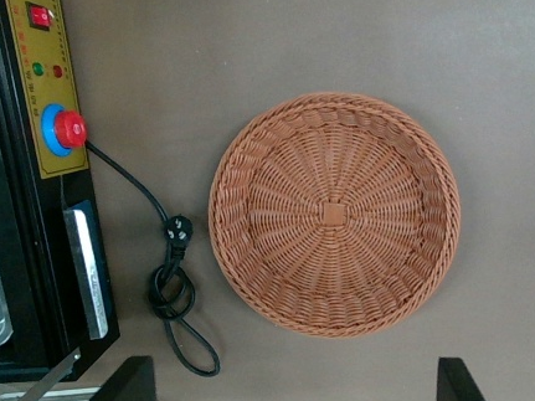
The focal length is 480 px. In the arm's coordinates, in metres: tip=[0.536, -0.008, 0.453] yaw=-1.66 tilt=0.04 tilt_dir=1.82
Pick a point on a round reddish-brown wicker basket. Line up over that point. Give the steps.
Round reddish-brown wicker basket: at (333, 212)
Going straight down, the gripper lands at: (337, 189)
Error right in the image ≈ -0.005 m
Error up in the image ≈ -0.029 m
Image right, in the arm's axes = (cos(yaw), sin(yaw)) = (cos(-1.66), sin(-1.66)) = (-0.089, -0.996)
Image up, in the arm's axes = (-sin(yaw), cos(yaw)) = (0.996, -0.089)
Move = error right × image right + error up × image up = -0.005 × (-0.089, -0.996) + (-0.029) × (0.996, -0.089) = (-0.028, 0.008) m
New position = tip + move = (0.536, -0.008) + (-0.028, 0.008) = (0.508, 0.000) m
Length of the move = √((-0.028)² + 0.008²) = 0.029 m
Lined up before the move (within 0.02 m)? 0.029 ≥ 0.02, so no
